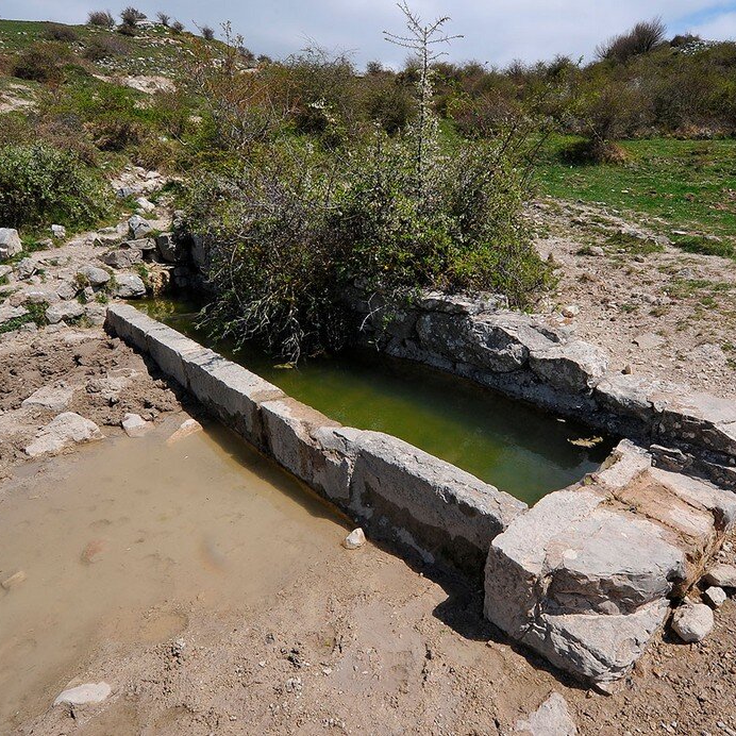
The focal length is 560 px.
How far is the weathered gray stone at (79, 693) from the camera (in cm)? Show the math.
Opposite edges: (55, 698), (111, 691)
True span ≈ 27.4 cm
Span in pixels = sqrt((111 - 55)^2 + (698 - 691)^2) = 56 px
Depth = focal length * true span / span in pixels = 560 * 27.4 / 56 = 274.0 cm
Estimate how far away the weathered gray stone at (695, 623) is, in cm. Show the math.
Opposite edges: (670, 623), (714, 623)
True span ≈ 23.0 cm
Span in pixels = 714 - 670 = 44 px
Depth = focal length * true span / span in pixels = 560 * 23.0 / 44 = 292.7 cm
